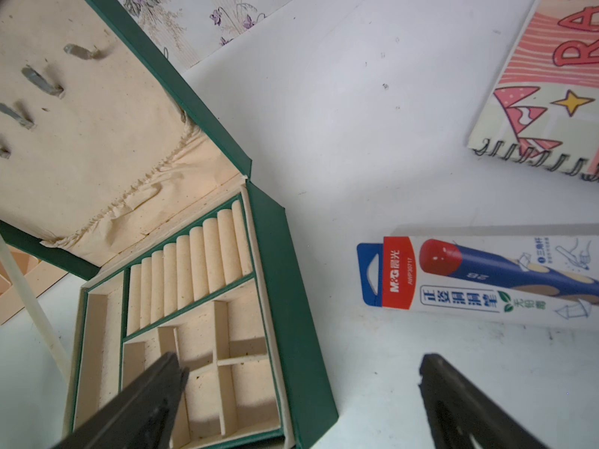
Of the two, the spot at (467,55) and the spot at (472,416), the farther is the spot at (467,55).
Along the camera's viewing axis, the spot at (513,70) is 188 mm out.
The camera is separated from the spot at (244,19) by 410 mm.
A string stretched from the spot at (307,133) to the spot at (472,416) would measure 250 mm.
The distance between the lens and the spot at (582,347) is 138 mm.
